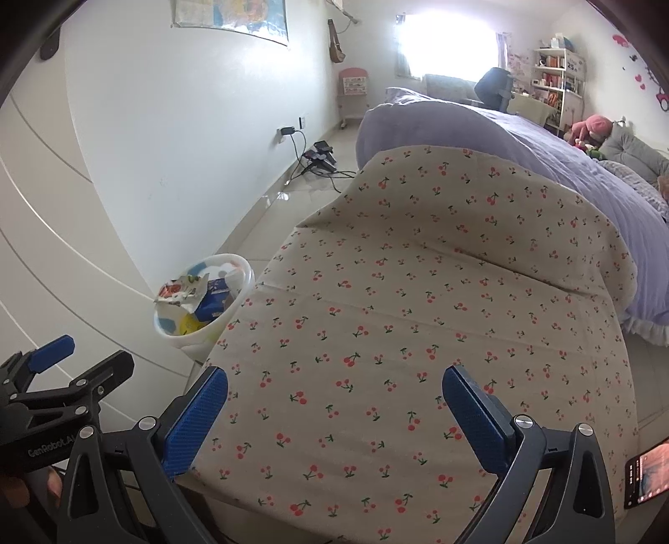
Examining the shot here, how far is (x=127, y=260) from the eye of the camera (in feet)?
1.264

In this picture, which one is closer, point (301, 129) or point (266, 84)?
point (266, 84)

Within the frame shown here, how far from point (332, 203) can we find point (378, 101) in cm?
285.4

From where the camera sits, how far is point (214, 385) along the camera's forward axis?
0.091m

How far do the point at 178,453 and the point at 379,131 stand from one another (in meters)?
0.427

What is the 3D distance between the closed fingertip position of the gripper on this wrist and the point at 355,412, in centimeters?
11.8

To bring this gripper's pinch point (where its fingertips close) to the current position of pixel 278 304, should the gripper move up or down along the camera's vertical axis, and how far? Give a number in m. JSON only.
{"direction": "up", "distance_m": 0.023}

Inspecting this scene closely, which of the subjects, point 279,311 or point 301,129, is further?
point 301,129

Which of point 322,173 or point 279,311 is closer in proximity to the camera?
point 279,311

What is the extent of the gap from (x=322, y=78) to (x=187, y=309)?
2.358m

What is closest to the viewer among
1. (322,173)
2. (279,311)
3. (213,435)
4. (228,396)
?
(213,435)

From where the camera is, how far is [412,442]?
0.195m

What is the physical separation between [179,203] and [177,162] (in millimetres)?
126

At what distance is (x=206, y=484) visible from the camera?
0.573 feet

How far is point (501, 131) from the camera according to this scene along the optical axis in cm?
26.6

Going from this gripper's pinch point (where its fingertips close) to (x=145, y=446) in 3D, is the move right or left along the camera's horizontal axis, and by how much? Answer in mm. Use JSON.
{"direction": "left", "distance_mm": 55}

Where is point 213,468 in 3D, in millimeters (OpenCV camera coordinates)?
(-116, 165, 182)

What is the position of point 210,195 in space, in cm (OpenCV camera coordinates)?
(-43.1, -33.8, 76.3)

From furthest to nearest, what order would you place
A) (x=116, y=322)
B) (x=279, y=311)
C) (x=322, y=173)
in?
(x=322, y=173) → (x=116, y=322) → (x=279, y=311)

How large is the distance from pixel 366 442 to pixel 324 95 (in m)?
2.557

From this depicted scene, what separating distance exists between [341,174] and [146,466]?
156.2 cm

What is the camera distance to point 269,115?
103.2 cm

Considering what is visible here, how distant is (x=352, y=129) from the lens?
2.405 meters

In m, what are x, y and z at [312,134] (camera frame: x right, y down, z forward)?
(-0.180, -1.223, 1.698)

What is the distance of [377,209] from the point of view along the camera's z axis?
0.357 metres

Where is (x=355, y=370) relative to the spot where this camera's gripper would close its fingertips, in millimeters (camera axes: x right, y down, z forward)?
(18, 40, 122)

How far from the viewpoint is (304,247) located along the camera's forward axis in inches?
15.40
